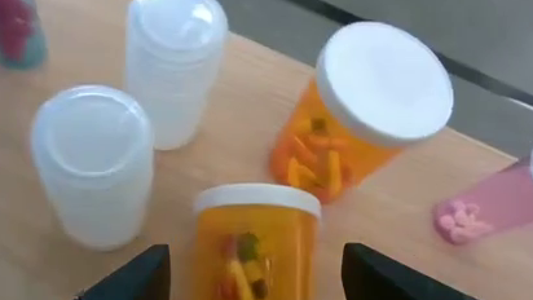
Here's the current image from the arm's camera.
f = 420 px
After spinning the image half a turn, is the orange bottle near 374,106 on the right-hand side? no
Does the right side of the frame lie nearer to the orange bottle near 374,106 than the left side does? yes
